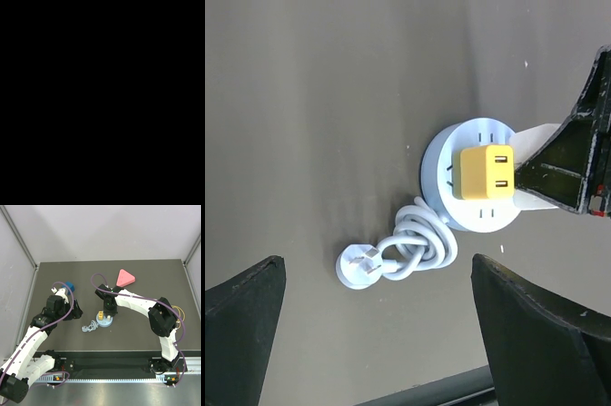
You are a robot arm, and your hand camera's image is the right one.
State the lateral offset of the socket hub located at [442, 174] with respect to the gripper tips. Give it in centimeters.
It comes to 5.4 cm right.
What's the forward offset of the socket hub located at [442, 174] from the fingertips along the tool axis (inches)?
Still 5.4 in.
